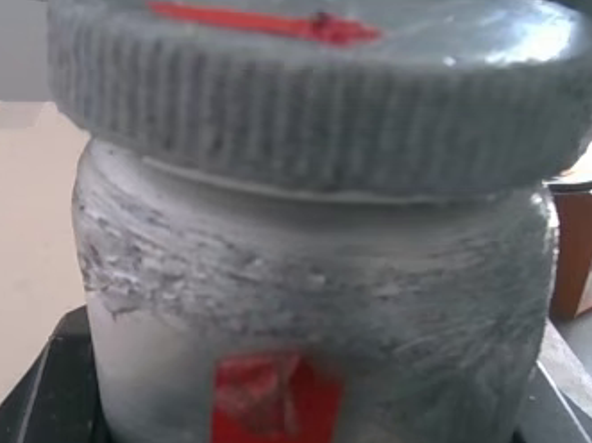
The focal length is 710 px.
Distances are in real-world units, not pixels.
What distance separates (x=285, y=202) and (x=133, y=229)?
13 millimetres

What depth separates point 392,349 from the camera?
0.06m

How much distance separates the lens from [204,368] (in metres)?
0.06

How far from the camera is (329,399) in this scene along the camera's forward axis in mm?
55

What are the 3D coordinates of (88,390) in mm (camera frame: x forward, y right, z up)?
(66, -20, -17)

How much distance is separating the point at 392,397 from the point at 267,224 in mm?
17

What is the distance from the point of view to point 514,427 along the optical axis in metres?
0.07

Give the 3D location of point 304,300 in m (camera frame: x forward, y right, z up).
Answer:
(0.054, 0.001, -0.006)

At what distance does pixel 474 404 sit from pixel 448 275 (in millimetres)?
12

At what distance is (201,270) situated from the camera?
0.05 metres

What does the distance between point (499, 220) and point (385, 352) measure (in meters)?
0.01

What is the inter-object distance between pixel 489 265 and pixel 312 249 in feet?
0.05

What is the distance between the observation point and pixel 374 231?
0.05 m

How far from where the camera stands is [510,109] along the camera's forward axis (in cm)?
5.5

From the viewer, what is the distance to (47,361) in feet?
0.23

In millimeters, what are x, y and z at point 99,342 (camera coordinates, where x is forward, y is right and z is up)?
(61, -18, -11)

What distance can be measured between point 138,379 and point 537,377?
0.140 ft

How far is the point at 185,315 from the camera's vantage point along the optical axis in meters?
0.06
